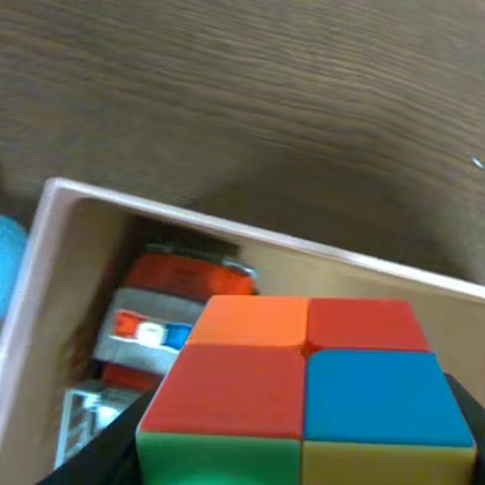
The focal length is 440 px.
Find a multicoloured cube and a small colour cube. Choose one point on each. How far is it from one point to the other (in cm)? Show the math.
Multicoloured cube: at (305, 399), depth: about 7.2 cm
Small colour cube: at (352, 324), depth: about 9.4 cm
Gap across the image: about 1.4 cm
Depth gap = 9.4 - 7.2 = 2.2 cm
Straight-line distance = sqrt(gap across the image^2 + depth gap^2) = sqrt(1.4^2 + 2.2^2) = 2.6 cm
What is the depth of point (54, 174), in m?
0.232
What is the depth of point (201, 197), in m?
0.232
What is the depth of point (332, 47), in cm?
23.9
